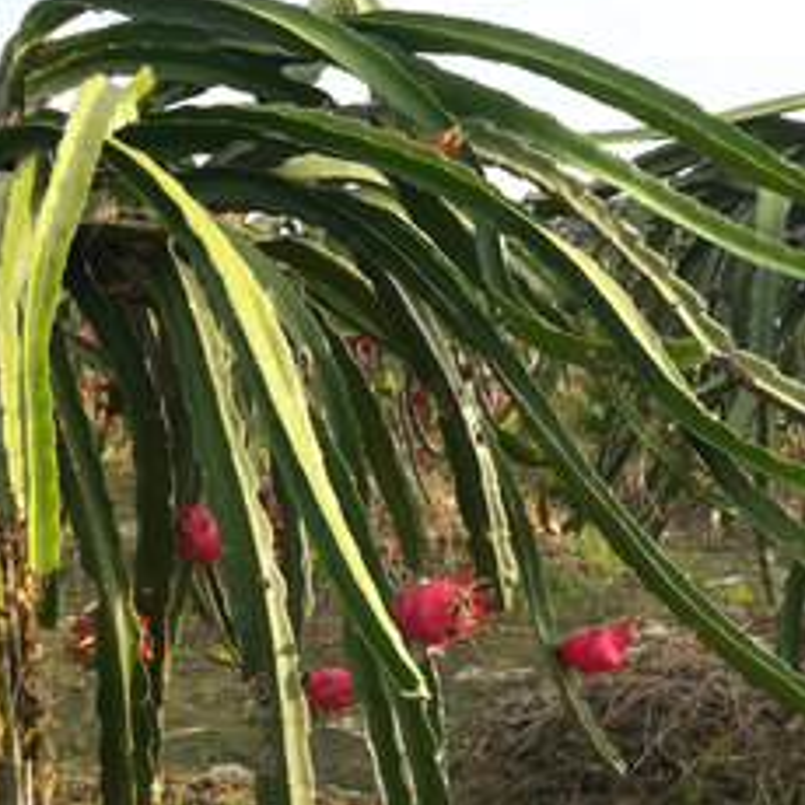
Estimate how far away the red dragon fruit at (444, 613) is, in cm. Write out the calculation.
Edge pixels: (390, 612), (484, 612)
Physical span: about 10.8 cm
Span in the image = 484 - 390 = 94 px
Focal length: about 1380 px
Distance from the camera = focal length * physical span / span in the image = 1380 * 10.8 / 94 = 158.6 cm
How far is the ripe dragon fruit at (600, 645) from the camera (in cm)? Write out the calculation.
Edge pixels: (558, 656), (634, 638)
Physical span: about 9.7 cm
Span in the image = sqrt((634 - 558)^2 + (656 - 638)^2) = 78 px
Distance from the camera = focal length * physical span / span in the image = 1380 * 9.7 / 78 = 171.6 cm
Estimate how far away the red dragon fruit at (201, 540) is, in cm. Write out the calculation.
Edge pixels: (199, 505), (199, 566)
Physical span: about 7.3 cm
Span in the image = 566 - 505 = 61 px
Distance from the camera = focal length * physical span / span in the image = 1380 * 7.3 / 61 = 165.1 cm
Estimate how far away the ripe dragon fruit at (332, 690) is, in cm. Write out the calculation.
Edge pixels: (303, 690), (354, 691)
Physical span: about 6.4 cm
Span in the image = sqrt((354 - 303)^2 + (691 - 690)^2) = 51 px
Distance from the camera = focal length * physical span / span in the image = 1380 * 6.4 / 51 = 173.2 cm
